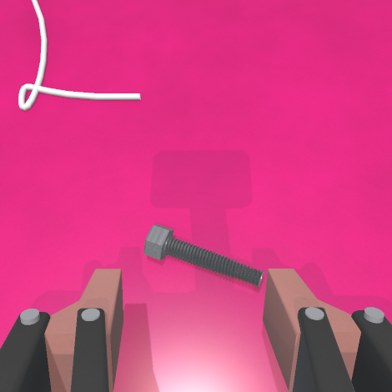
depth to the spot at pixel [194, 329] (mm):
160
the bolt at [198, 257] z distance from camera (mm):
164
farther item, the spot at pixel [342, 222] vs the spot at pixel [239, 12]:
spot at pixel [239, 12]
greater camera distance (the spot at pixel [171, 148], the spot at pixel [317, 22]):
spot at pixel [317, 22]
